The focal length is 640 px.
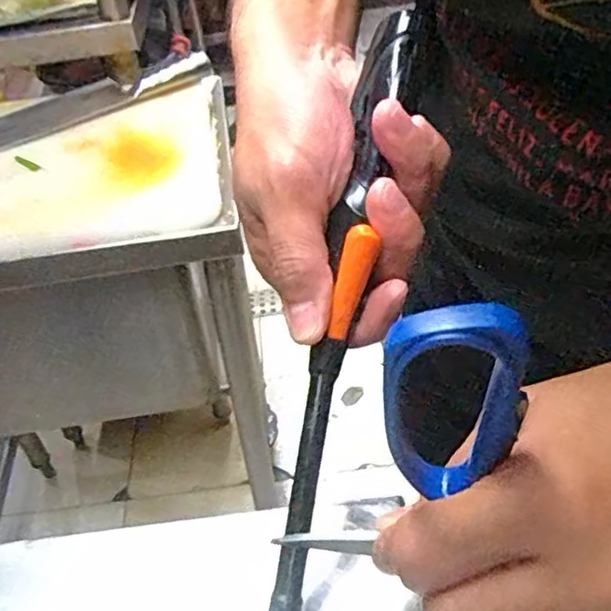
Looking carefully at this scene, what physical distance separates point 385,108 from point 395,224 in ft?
0.142

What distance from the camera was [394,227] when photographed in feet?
0.808

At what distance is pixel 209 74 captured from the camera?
34.93 inches

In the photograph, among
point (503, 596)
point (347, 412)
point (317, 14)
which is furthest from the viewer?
point (347, 412)

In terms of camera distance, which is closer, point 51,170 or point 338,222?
point 338,222

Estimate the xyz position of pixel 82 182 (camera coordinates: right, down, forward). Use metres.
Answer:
(-0.245, -0.134, 0.718)

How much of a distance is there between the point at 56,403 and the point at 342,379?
2.652 ft

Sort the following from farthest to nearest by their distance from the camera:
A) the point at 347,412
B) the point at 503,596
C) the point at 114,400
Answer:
the point at 347,412
the point at 114,400
the point at 503,596

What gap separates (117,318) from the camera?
0.740m

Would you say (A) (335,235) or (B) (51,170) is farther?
(B) (51,170)

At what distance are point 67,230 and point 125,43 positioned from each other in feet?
1.191

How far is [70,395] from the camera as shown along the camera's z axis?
0.805 meters

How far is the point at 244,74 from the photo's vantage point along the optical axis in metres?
0.274

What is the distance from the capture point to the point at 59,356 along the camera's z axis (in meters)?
0.761

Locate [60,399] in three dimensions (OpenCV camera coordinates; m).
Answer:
(-0.310, 0.120, 0.806)

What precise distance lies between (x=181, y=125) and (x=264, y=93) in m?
0.613

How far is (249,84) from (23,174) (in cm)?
55.1

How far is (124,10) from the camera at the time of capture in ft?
2.831

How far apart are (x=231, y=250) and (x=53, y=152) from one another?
27.0 centimetres

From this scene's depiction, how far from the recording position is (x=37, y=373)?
0.772 meters

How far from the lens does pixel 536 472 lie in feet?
0.559

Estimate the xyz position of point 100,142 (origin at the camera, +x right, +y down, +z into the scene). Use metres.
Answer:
(-0.240, -0.189, 0.769)
